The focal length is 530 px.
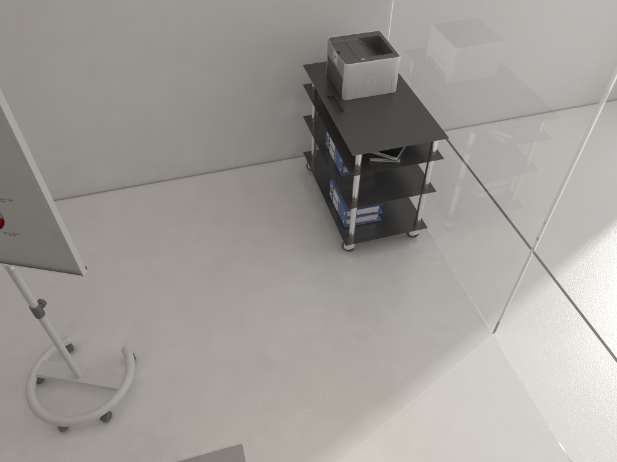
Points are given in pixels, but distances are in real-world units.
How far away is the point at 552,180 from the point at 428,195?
127 centimetres

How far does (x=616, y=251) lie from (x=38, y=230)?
2.13m

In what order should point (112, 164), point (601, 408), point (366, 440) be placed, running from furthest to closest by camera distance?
point (112, 164) > point (366, 440) > point (601, 408)

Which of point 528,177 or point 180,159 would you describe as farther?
point 180,159

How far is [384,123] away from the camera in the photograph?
3053 millimetres

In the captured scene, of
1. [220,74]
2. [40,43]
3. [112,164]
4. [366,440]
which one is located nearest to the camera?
[366,440]

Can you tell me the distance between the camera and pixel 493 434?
268 centimetres

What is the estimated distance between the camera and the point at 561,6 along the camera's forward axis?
6.70 ft

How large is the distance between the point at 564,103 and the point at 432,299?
148 centimetres

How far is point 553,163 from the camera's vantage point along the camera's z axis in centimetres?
227

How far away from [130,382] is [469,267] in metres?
2.01

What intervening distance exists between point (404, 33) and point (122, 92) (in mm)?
1838

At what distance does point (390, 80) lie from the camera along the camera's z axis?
3.20 metres

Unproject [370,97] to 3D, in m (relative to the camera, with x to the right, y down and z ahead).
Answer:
(0.37, -0.81, 3.23)

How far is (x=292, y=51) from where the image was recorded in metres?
3.54

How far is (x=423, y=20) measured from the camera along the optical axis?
3128 mm

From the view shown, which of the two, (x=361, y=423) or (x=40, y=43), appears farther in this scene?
(x=40, y=43)

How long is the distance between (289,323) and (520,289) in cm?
128

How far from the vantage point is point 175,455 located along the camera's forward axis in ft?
8.56

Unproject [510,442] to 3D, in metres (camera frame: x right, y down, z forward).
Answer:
(1.00, 1.05, 2.66)

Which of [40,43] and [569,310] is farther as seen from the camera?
[40,43]

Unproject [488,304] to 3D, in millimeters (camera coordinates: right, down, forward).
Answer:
(1032, 422, 3055)

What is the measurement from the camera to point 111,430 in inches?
106
